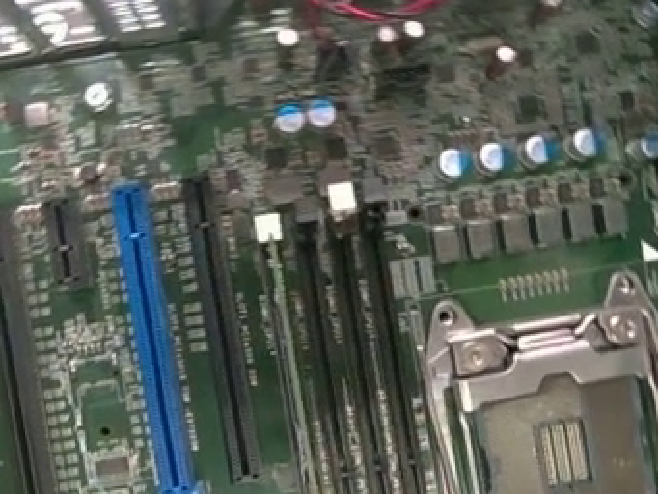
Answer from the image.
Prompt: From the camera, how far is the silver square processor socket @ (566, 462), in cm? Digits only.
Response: 23.0

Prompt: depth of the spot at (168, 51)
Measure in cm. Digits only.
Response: 23.1

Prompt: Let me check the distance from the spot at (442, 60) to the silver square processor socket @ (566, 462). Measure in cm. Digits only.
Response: 12.8

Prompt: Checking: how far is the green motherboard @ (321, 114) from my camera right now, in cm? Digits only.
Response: 22.4

